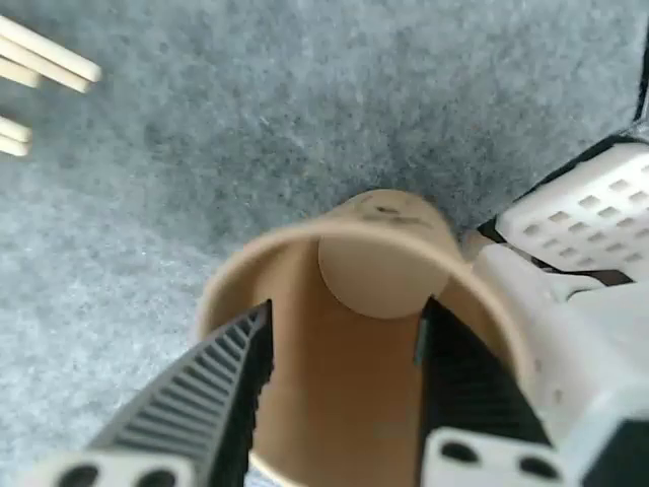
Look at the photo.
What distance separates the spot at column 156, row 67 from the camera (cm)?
15.5 cm.
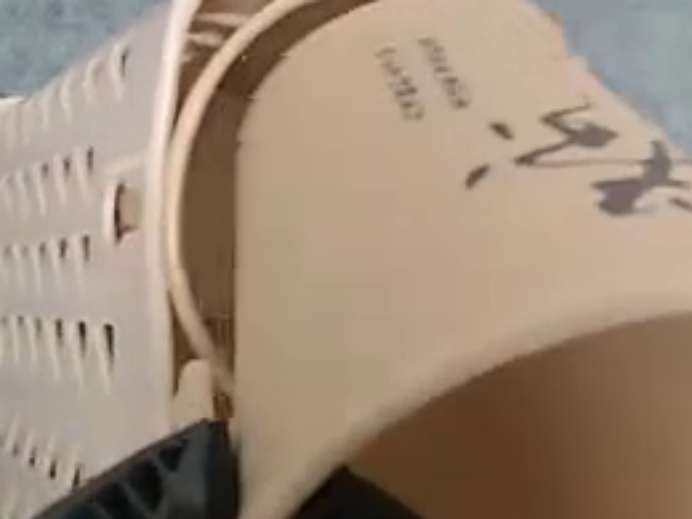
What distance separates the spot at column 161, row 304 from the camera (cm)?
17.5 cm.
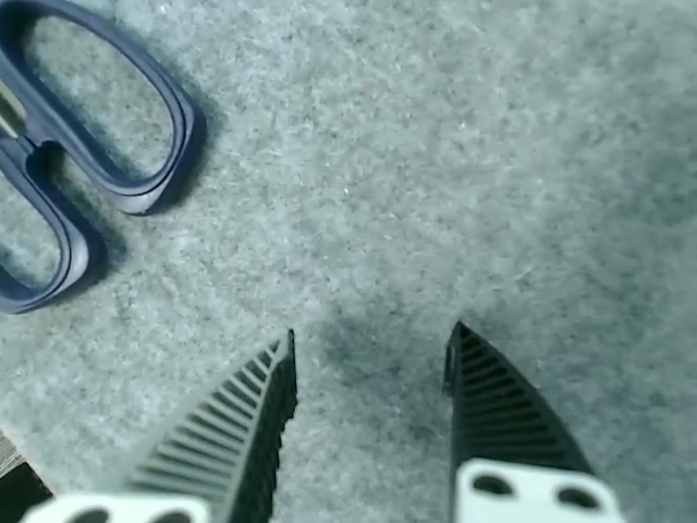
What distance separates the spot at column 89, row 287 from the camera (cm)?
13.4 cm.
